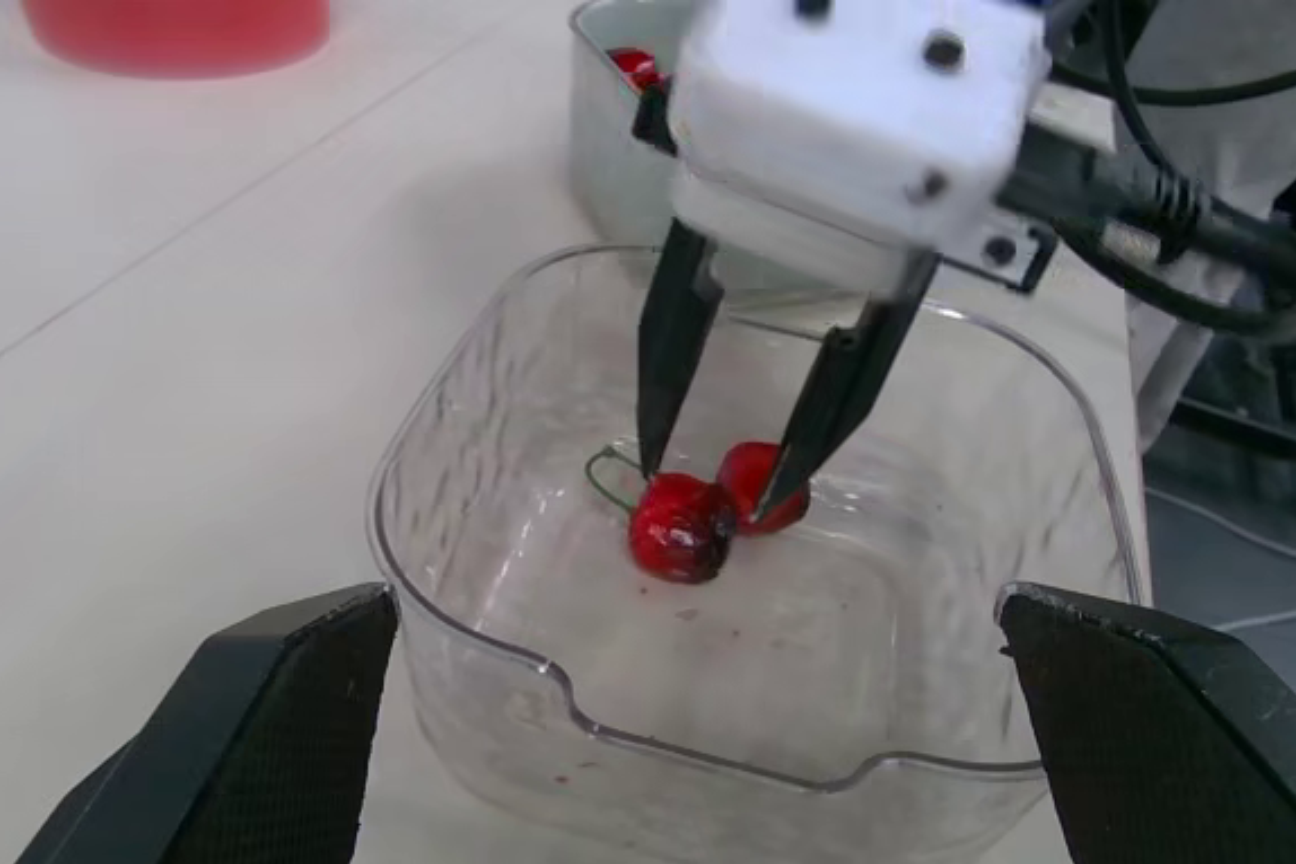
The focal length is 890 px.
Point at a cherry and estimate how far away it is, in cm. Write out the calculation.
Location: (687, 519)
Edges: (664, 577), (699, 480)
Apparent span = √((699 − 664)² + (577 − 480)²) = 103 px
Real span ≈ 3.0 cm
Distance = focal length × real span ÷ apparent span = 890 × 3.0 ÷ 103 = 25.9 cm
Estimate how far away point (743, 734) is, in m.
0.234
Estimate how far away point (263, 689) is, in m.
0.069
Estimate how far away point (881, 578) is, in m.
0.276
